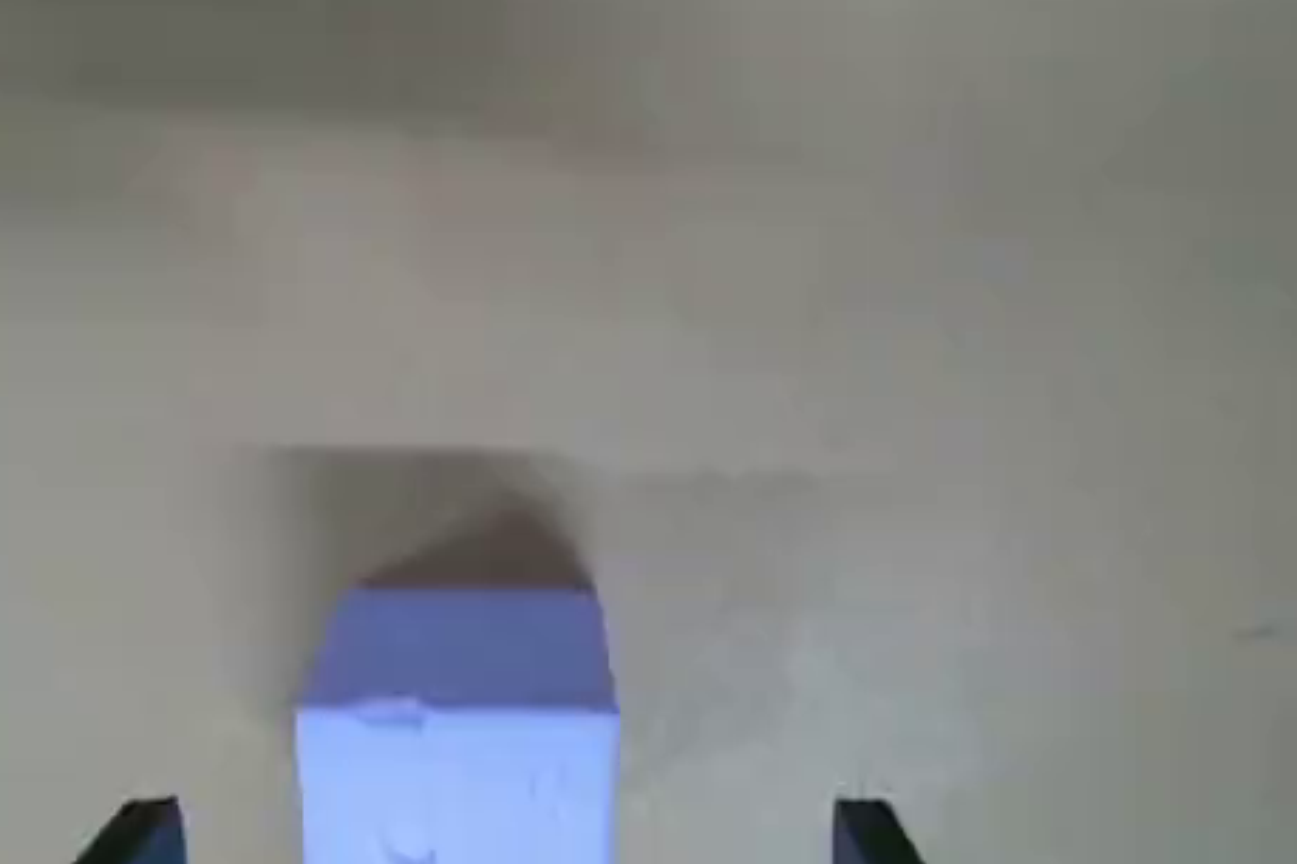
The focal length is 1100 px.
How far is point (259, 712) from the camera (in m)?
0.261
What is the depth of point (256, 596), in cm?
25.4
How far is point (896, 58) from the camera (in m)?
0.233
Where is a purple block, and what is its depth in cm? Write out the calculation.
Location: (457, 715)
Edges: (301, 787), (613, 787)
Size in the image = 613 − 301 = 312 px
Real size ≈ 5.7 cm
Distance from the camera = focal length × real size / size in the image = 1100 × 5.7 / 312 = 20.1 cm
